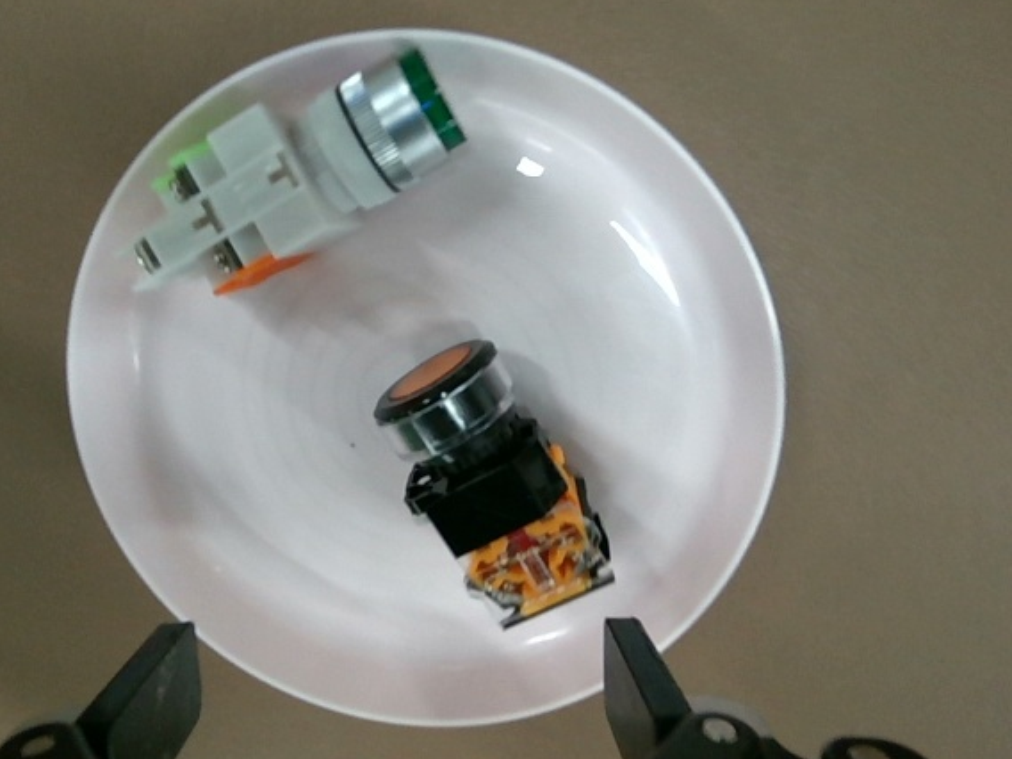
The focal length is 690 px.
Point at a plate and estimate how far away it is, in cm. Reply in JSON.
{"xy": [574, 243], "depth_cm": 17.4}
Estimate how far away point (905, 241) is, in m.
0.168
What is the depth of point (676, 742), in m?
0.101
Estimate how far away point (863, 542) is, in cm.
18.9
